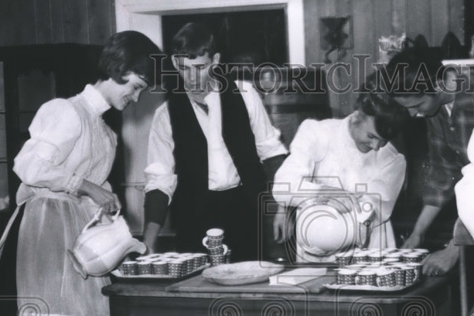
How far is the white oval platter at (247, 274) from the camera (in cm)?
359.4
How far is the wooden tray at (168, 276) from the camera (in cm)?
367.8
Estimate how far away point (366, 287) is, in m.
3.354
